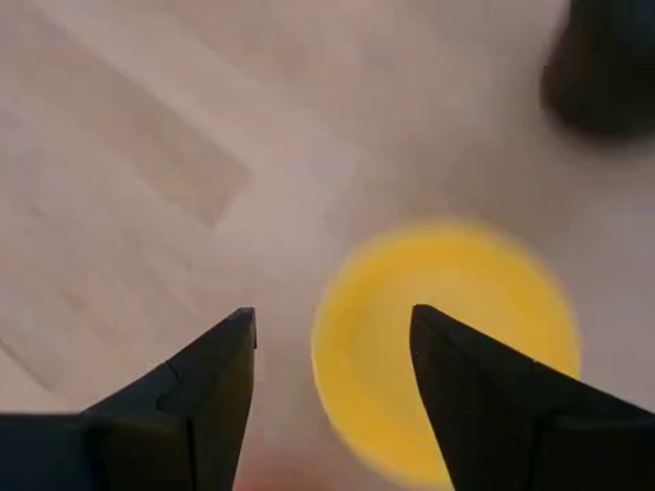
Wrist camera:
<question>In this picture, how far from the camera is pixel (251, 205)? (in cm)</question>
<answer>About 27.0 centimetres.</answer>
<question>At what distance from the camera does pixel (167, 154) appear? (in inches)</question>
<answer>About 10.9 inches.</answer>
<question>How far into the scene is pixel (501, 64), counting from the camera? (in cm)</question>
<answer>About 27.3 centimetres.</answer>
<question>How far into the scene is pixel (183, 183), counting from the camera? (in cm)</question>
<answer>About 27.4 centimetres.</answer>
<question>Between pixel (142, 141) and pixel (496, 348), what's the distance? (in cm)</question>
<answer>About 26.3 centimetres.</answer>
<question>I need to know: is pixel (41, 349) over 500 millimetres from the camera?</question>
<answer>Nope.</answer>
